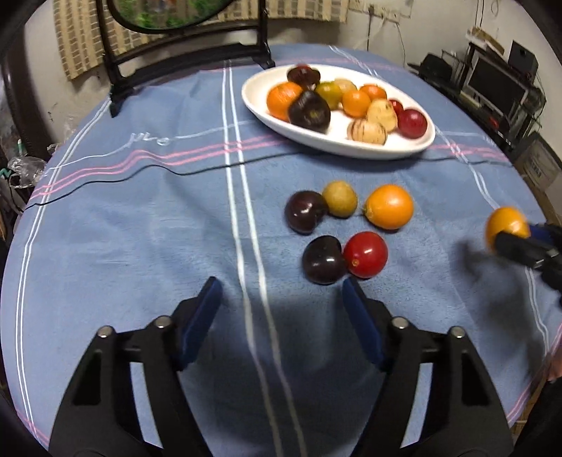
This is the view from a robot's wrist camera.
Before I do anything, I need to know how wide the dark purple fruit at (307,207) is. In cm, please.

2.7 cm

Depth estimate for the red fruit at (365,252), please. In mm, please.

125 mm

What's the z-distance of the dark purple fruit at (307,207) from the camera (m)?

0.148 m

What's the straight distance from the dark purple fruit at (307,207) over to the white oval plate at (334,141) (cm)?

6.4 cm

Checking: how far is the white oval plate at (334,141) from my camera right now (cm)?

16.6 cm

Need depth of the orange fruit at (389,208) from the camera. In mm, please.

143 mm

